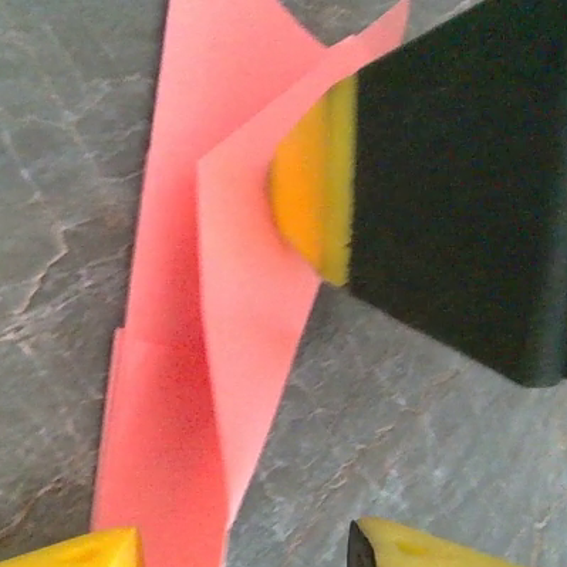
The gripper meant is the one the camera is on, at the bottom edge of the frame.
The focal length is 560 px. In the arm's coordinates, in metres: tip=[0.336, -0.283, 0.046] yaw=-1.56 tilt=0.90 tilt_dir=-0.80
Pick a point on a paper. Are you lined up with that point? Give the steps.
Paper: pixel (166, 412)
Going straight down, the gripper lands at: (145, 522)
Gap right in the image ≈ 0.005 m
Gap up in the image ≈ 0.023 m
Image right, in the arm's axes = (cos(yaw), sin(yaw)) = (cos(-1.56), sin(-1.56)) = (0.011, -1.000)
Image up, in the arm's axes = (-sin(yaw), cos(yaw)) = (1.000, 0.011)
Move = gap right · image right + gap up · image up = 0.005 · (0.011, -1.000) + 0.023 · (1.000, 0.011) = (0.023, -0.005) m
Target = tip + move = (0.336, -0.283) + (0.023, -0.005) = (0.359, -0.288) m
Length of the move = √(0.023² + (-0.005)²) = 0.024 m
Lined up (within 0.02 m)? 0.024 ≥ 0.02, so no
